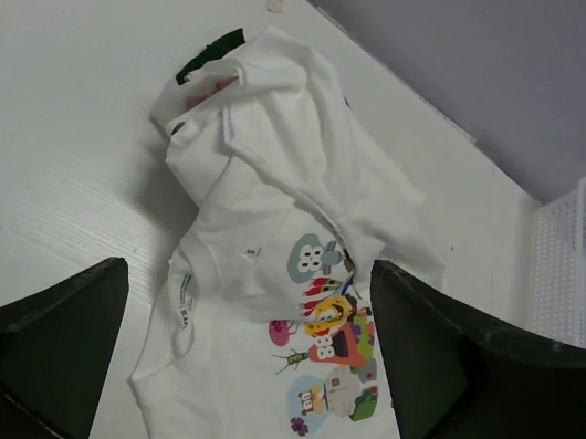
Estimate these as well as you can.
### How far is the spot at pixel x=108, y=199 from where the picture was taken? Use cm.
~44.3 centimeters

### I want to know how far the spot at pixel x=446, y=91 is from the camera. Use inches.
~30.0 inches

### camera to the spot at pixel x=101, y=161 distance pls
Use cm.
~44.6 centimeters

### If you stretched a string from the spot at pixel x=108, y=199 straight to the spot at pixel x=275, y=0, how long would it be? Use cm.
~38.6 centimeters

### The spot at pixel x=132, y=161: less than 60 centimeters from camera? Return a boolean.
true

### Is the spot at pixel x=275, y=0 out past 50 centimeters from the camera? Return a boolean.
true

